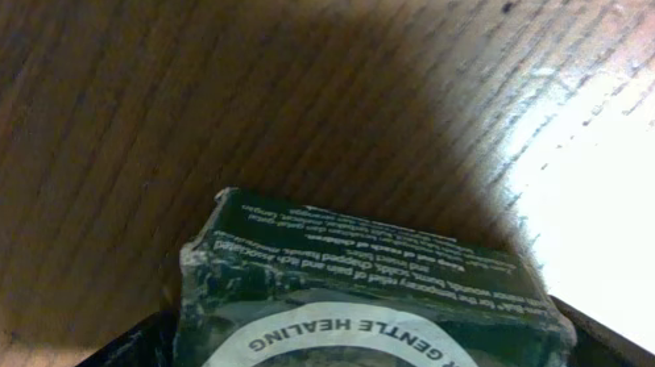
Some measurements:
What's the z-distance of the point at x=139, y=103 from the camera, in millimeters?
81 millimeters
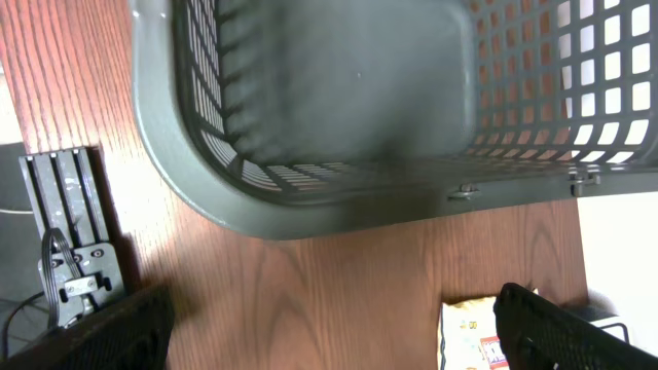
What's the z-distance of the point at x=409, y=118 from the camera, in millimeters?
467 millimeters
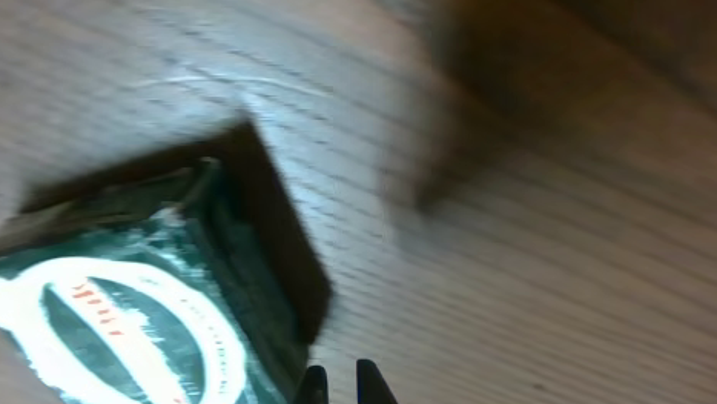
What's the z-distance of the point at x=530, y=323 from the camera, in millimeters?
126 millimeters
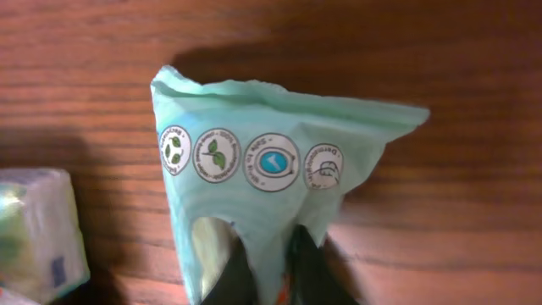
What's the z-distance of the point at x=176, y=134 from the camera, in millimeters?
86 millimeters
